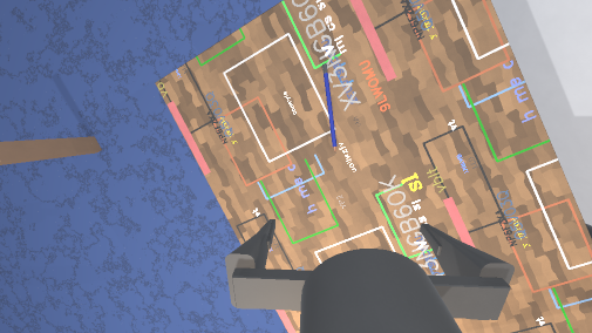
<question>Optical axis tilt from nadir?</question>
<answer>About 15 deg.</answer>
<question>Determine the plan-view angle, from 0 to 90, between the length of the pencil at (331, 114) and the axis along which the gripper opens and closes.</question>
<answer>About 81 deg.</answer>
